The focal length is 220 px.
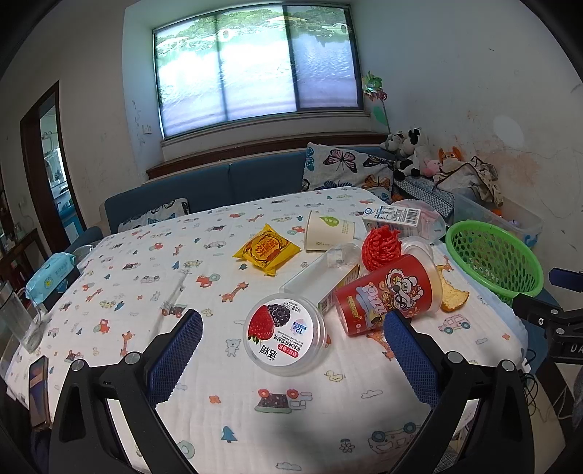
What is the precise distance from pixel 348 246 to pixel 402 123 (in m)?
1.604

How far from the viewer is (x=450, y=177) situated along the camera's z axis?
94.4 cm

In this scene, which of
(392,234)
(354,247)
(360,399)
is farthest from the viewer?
(354,247)

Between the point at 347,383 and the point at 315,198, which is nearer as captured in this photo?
the point at 347,383

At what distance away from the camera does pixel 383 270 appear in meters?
0.239

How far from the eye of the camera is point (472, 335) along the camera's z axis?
0.201m

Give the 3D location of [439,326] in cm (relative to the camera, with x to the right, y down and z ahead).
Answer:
(19.1, 10.0, 23.0)

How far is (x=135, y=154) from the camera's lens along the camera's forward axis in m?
1.293

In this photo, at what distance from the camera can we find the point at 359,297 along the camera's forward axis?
0.225 metres

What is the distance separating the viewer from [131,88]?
3.549 feet

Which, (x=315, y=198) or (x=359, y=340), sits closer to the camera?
(x=359, y=340)

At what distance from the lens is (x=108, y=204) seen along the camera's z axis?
126.3 cm

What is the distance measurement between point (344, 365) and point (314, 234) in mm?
222

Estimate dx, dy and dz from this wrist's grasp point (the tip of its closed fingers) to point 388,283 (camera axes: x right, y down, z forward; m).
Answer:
(0.105, 0.003, 0.093)

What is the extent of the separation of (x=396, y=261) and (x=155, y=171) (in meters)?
1.865

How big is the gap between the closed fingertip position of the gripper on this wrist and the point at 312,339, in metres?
0.098

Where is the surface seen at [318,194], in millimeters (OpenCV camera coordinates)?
(87, -170, 698)

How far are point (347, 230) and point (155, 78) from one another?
8.068 ft

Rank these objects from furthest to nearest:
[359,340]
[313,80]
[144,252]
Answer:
[313,80] → [144,252] → [359,340]

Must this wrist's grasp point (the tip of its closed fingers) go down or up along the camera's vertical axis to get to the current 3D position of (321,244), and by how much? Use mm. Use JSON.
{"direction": "up", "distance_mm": 41}

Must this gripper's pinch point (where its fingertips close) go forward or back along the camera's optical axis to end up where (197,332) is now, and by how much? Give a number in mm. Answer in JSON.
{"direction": "back", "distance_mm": 29}

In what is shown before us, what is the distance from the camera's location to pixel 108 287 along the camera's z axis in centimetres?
38.1

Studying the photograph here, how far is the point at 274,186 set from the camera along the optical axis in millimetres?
1379

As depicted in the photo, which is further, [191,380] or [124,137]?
[124,137]

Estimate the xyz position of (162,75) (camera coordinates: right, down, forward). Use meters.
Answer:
(-1.281, -1.719, 1.451)

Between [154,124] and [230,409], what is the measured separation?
2268 mm

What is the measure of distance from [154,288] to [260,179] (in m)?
1.121
